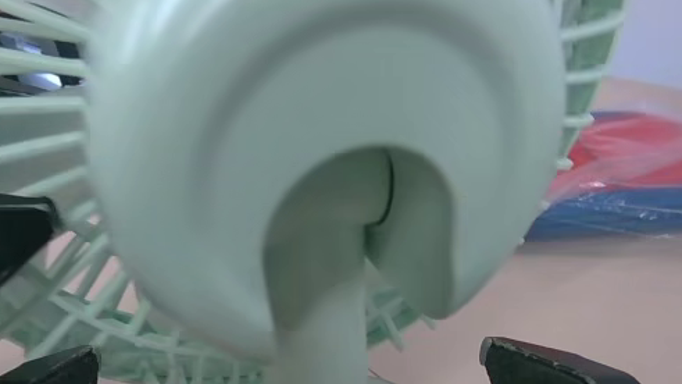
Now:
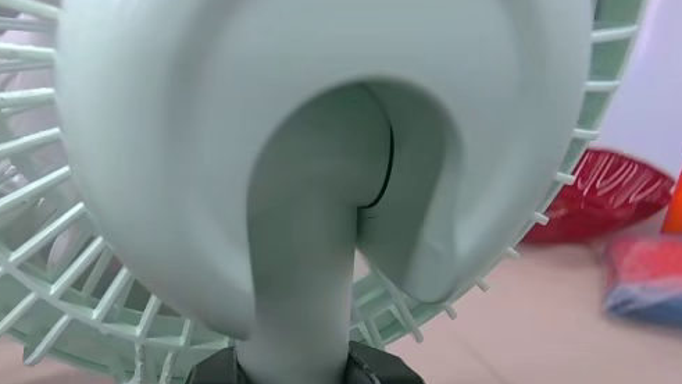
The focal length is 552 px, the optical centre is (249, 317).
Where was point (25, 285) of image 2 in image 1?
moved
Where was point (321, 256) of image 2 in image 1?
moved
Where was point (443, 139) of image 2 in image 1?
moved
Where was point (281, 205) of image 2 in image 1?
moved
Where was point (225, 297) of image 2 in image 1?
moved
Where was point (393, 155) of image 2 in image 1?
on the gripper
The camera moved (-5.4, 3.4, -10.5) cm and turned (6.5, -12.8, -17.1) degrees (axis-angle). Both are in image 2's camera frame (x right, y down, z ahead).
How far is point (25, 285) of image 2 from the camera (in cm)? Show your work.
Same point in image 1: it moved, so can't triangulate
Depth by eye ≈ 8.5 cm
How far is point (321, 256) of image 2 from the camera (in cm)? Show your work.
Same point in image 1: it moved, so can't triangulate
Depth by eye ≈ 6.8 cm
